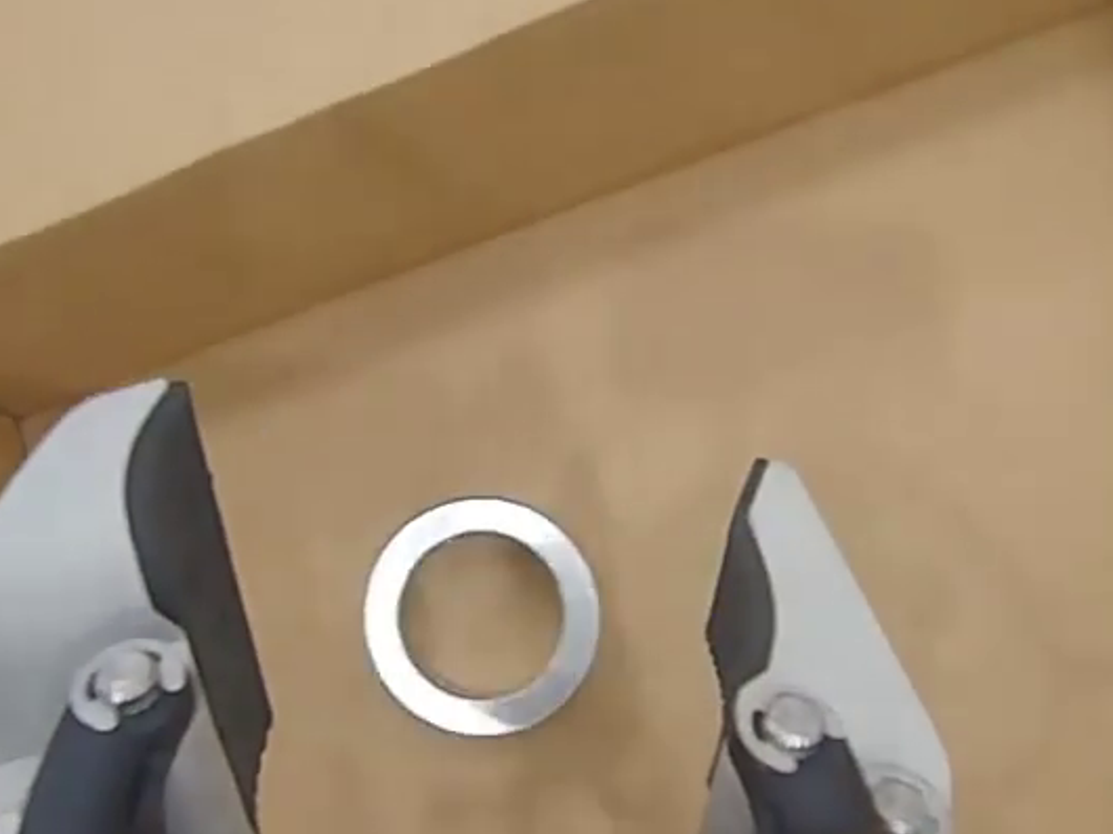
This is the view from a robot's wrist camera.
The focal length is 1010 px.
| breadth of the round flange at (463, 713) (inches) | 2.1 |
